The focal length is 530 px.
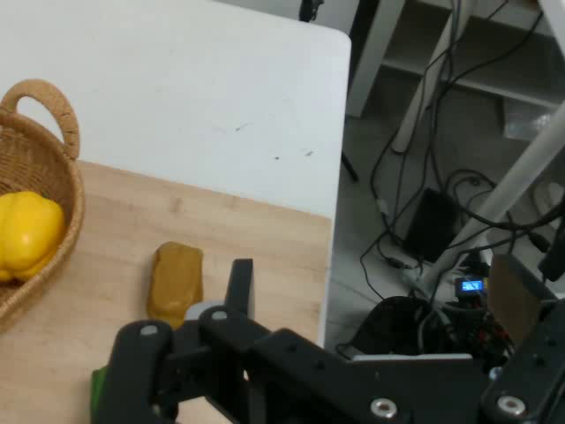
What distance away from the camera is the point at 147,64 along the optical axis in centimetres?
75.1

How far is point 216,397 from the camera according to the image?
0.446 feet

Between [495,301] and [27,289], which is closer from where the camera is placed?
[495,301]

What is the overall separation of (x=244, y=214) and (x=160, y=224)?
3.83 inches

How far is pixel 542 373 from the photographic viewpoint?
0.343 ft

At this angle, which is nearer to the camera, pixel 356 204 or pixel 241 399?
pixel 241 399

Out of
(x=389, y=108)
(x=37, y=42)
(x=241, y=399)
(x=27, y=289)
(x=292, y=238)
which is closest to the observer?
(x=241, y=399)

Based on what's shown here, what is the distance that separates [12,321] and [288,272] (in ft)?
0.90

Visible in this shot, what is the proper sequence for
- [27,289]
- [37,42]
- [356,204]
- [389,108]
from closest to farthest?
[27,289], [37,42], [356,204], [389,108]

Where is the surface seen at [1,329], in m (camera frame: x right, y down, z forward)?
(-0.250, 0.106, 0.479)

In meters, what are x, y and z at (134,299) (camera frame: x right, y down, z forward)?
(-0.151, 0.090, 0.545)

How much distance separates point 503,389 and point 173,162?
593 millimetres

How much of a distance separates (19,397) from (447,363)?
18.29 inches

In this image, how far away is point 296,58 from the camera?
0.82m

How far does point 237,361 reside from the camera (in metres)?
0.12

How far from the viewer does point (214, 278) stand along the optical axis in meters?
0.57

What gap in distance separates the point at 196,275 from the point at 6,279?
0.17 metres

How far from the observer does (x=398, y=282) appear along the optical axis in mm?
1358

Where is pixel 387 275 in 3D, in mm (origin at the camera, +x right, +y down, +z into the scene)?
(268, 163, 1366)

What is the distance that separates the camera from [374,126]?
1.68 m

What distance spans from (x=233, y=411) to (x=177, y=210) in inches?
19.59

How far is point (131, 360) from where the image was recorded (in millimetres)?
116

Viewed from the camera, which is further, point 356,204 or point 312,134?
point 356,204
